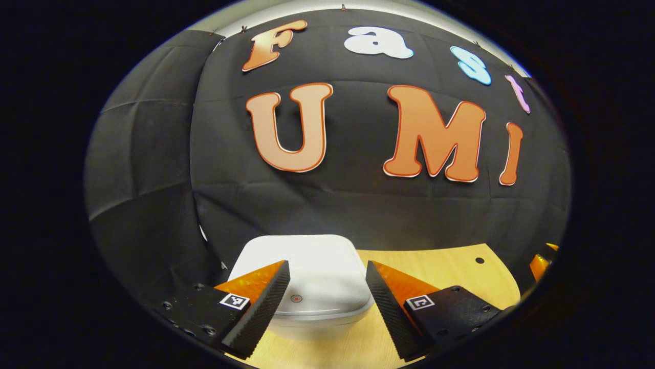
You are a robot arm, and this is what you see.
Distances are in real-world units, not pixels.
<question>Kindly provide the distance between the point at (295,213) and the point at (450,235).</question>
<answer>Around 720 millimeters, point to point.</answer>
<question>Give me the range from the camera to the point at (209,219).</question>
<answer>It's 618 millimeters away.</answer>
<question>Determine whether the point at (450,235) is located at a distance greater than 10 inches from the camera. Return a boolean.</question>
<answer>true</answer>
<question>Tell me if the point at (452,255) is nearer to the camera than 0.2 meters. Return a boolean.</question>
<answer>false</answer>
